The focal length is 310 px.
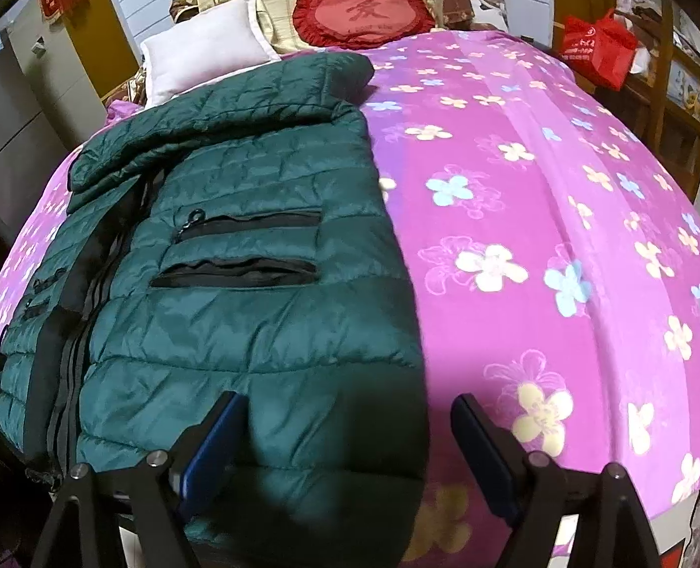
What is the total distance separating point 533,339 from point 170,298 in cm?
19.7

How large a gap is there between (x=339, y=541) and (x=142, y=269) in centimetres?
19.7

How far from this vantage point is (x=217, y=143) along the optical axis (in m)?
0.280

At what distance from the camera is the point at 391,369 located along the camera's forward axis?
112 mm

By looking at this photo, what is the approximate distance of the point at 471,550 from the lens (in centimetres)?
8.6

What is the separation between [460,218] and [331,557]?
204mm

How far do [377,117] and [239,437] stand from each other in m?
0.334

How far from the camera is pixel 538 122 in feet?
0.933

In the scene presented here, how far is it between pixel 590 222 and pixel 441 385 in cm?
18.6

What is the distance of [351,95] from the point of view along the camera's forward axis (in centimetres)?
30.5

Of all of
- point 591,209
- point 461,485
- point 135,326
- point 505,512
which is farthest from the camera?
point 591,209

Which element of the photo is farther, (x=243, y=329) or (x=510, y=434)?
(x=243, y=329)

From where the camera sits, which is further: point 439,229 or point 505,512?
point 439,229

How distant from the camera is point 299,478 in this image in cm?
8.9

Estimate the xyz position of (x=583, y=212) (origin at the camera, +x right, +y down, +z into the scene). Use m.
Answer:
(0.190, -0.064, 0.190)

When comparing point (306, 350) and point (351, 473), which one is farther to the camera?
point (306, 350)

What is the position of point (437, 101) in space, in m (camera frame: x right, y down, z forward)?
(0.111, -0.238, 0.327)

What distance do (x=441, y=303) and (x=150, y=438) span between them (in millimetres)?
164

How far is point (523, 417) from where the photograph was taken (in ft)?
0.387

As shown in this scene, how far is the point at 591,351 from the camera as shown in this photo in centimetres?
12.8

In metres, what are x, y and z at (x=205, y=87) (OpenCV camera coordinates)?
(-0.192, -0.274, 0.315)

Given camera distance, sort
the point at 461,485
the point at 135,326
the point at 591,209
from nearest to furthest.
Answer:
the point at 461,485, the point at 135,326, the point at 591,209

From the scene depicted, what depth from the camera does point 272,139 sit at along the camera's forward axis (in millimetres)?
254
